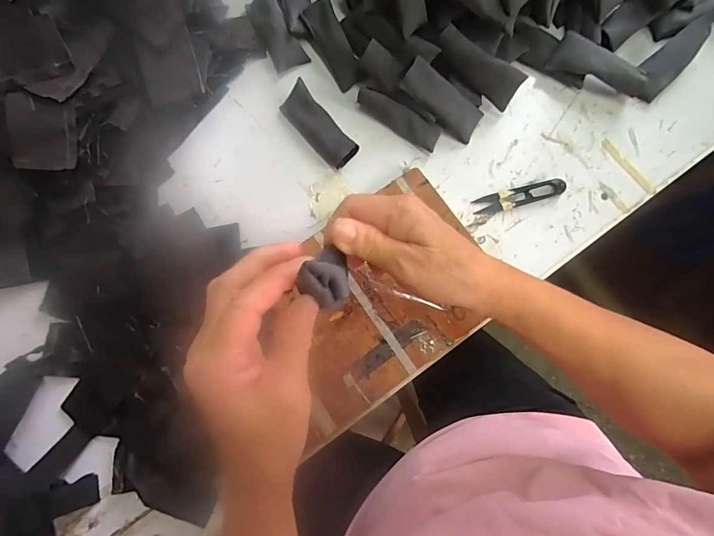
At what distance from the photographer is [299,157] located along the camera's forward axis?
458 millimetres

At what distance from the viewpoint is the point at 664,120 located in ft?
1.483

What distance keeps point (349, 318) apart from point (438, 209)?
15.3 cm

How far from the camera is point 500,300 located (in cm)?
24.5

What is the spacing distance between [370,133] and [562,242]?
0.248 meters

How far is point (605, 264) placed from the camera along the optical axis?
0.976m

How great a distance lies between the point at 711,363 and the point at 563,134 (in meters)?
0.291

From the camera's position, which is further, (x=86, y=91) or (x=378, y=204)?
(x=86, y=91)

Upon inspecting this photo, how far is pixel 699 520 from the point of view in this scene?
214 mm

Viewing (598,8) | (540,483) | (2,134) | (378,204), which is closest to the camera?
(378,204)

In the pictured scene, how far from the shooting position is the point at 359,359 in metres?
0.401

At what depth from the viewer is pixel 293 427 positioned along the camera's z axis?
20.0cm

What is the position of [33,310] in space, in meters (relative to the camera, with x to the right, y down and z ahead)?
(-0.352, 0.046, 0.433)

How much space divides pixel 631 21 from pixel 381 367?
1.588 ft

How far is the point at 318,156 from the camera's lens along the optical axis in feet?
1.494

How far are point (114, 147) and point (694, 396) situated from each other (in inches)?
21.16

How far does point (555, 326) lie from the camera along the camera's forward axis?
24.9 cm

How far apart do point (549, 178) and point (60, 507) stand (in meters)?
0.616

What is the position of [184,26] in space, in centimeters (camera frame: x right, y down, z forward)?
(-17.6, -24.7, 40.1)

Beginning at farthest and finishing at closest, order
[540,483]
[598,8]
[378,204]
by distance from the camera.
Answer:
[598,8] → [540,483] → [378,204]

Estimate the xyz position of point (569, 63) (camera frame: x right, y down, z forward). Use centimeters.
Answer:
(24.7, -23.8, 45.4)

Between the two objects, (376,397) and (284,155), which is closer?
(376,397)

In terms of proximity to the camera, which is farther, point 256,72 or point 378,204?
point 256,72
